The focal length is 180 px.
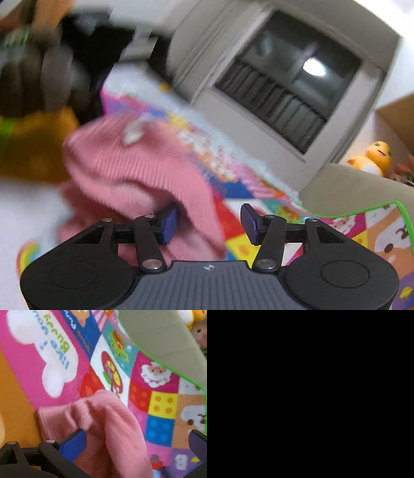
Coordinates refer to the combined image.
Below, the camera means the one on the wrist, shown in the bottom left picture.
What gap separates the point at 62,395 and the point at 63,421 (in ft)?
0.266

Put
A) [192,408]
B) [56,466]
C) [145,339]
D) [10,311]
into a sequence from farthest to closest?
[145,339]
[192,408]
[10,311]
[56,466]

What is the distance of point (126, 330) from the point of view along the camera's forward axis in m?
0.877

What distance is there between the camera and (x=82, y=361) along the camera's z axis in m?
0.341

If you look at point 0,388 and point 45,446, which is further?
point 0,388

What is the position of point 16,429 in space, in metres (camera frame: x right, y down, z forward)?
(-0.084, 0.033, 0.150)

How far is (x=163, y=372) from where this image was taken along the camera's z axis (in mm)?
656

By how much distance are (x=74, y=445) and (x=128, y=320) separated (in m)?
0.939

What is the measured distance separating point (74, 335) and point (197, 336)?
122.8 centimetres

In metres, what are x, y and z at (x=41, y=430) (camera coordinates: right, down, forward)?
(-0.068, 0.039, 0.180)

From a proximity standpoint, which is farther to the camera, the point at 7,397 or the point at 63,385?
the point at 63,385

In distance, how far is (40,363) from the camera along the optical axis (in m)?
0.212

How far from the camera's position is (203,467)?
0.209 feet

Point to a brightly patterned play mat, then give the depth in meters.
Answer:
[25,332], 0.193 meters

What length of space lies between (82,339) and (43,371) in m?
0.186

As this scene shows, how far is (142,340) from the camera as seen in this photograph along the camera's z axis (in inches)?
31.52

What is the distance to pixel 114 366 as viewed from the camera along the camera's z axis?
0.542m

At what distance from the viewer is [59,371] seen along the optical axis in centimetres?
25.1

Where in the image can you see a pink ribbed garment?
(110, 428)
